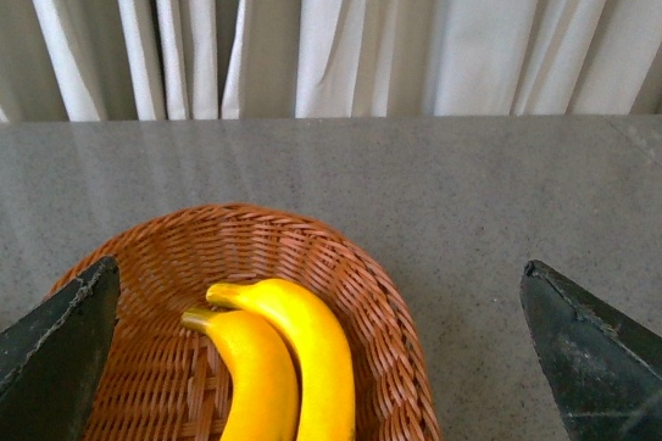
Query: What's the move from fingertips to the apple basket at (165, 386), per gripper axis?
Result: Left: 84 mm, then down: 214 mm, then forward: 124 mm
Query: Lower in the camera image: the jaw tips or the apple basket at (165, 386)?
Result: The apple basket at (165, 386)
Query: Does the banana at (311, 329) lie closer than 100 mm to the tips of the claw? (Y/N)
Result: N
